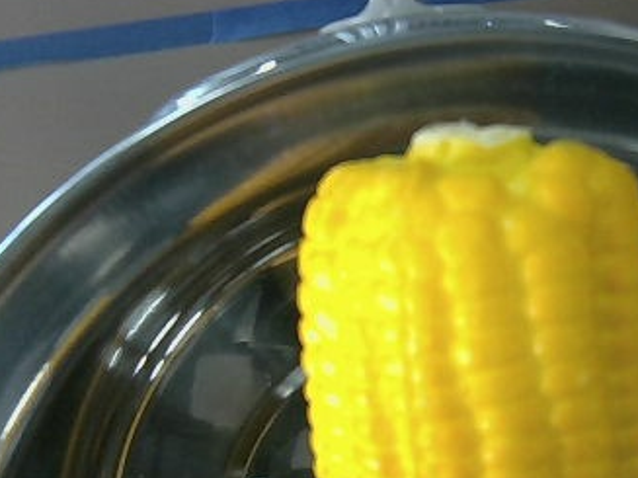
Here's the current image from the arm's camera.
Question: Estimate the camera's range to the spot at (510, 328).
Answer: 11.5 cm

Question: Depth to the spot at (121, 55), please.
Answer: 29.0 cm

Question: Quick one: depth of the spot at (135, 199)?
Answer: 16.4 cm

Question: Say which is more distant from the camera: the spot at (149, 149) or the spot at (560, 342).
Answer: the spot at (149, 149)

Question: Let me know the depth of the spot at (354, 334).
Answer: 12.3 cm

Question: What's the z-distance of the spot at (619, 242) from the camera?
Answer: 11.5 cm

